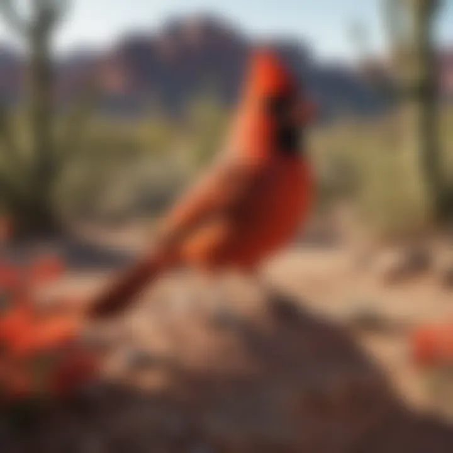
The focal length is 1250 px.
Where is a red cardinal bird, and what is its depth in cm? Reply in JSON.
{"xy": [235, 190], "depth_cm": 77.8}
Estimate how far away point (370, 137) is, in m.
1.033
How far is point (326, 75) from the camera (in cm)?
88.0
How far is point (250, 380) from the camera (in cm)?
75.7
